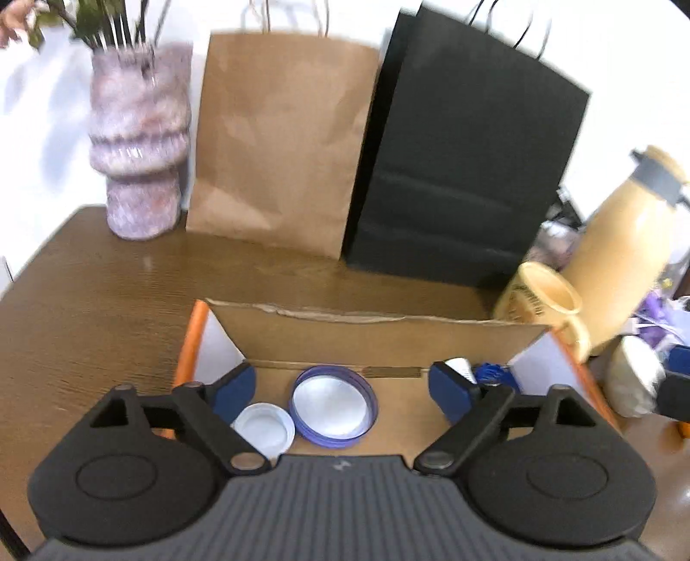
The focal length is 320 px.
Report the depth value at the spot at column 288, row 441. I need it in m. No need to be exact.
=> 0.20
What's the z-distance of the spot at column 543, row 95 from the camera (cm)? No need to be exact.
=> 27
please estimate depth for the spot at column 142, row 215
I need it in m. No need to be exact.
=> 0.33
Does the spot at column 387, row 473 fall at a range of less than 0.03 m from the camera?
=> no
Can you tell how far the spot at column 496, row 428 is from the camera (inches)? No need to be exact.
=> 3
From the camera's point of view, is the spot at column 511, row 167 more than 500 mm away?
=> no
